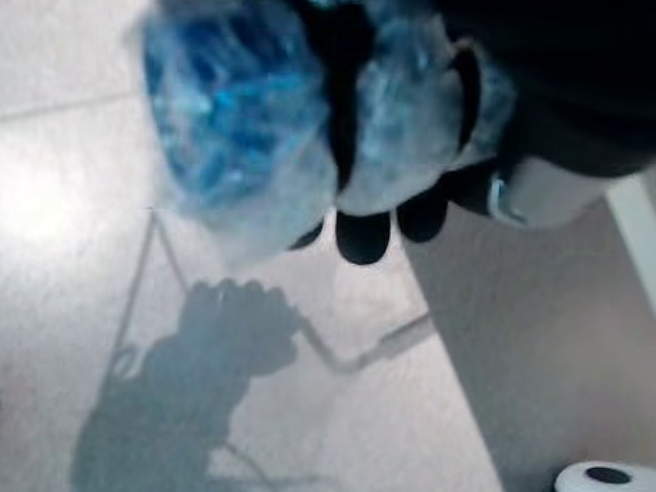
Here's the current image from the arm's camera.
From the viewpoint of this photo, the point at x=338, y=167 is 8 cm away.
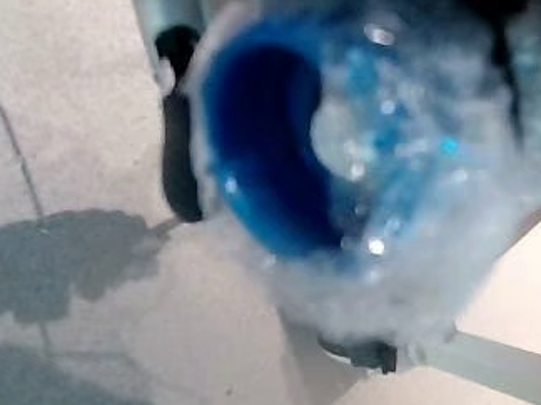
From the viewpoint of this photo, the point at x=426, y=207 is 7 cm away.
